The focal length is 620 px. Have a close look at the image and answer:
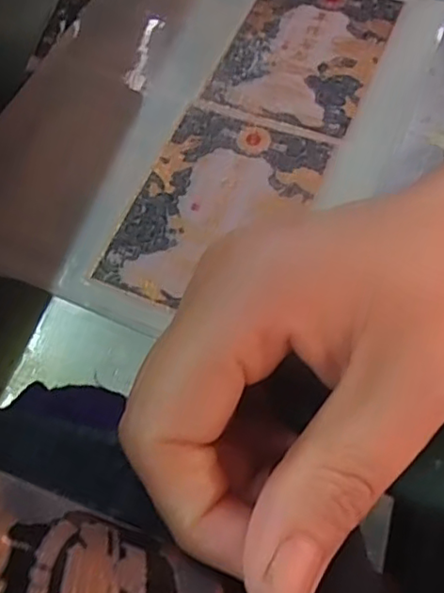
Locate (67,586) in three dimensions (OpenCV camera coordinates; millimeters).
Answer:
(-27, 51, 108)

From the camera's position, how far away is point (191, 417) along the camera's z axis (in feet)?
0.421

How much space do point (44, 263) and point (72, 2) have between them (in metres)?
0.221

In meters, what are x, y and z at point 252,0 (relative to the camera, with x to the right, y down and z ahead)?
(0.023, -0.219, 0.451)

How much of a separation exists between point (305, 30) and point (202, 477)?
38.6 cm

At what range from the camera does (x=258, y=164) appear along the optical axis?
14.77 inches

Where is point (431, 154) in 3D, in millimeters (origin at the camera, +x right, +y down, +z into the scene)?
(126, -85, 374)

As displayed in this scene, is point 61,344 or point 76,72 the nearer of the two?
point 61,344

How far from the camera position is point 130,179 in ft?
1.212

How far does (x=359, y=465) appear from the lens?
0.128 m

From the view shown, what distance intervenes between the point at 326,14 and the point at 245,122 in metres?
0.126

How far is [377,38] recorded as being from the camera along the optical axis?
0.429m

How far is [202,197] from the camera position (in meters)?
0.362

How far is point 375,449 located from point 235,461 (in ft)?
0.121

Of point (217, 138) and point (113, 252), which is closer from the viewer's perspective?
point (113, 252)

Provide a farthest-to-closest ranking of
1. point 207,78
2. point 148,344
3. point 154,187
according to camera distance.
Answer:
point 207,78, point 154,187, point 148,344

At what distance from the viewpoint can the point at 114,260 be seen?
34.2 centimetres

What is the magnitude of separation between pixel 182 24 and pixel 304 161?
146 millimetres

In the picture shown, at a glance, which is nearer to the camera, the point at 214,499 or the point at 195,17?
the point at 214,499

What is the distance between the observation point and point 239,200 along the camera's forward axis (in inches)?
14.29

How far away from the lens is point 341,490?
0.126m

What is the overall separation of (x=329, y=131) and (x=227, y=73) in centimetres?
8.4

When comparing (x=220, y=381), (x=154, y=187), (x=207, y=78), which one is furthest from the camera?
(x=207, y=78)
